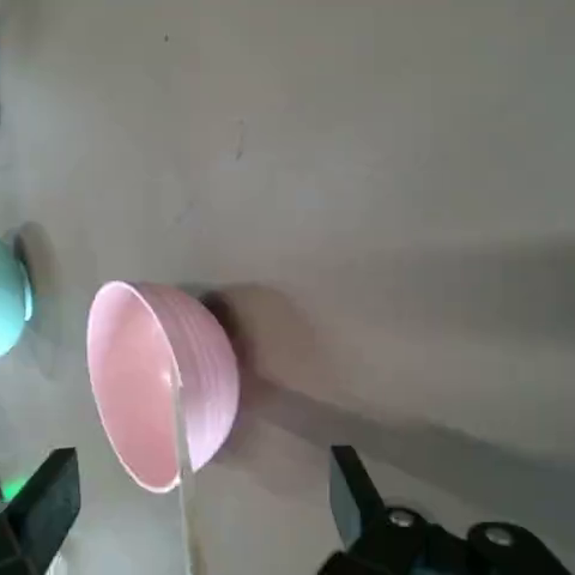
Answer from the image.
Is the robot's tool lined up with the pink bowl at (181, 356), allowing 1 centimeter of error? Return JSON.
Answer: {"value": false}
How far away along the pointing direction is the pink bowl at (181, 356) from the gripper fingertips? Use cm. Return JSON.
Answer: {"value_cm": 6.3}
